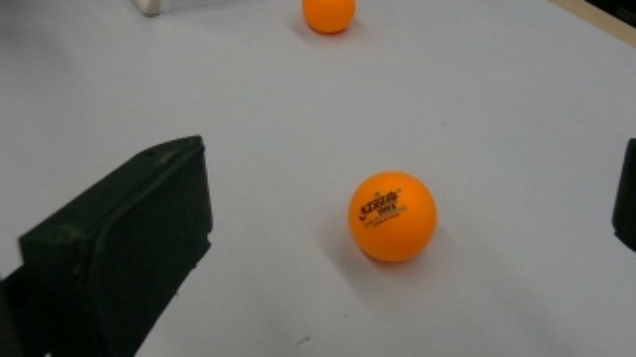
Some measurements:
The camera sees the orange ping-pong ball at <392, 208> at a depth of 17.2 cm.
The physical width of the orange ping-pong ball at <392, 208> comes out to 3.7 cm.
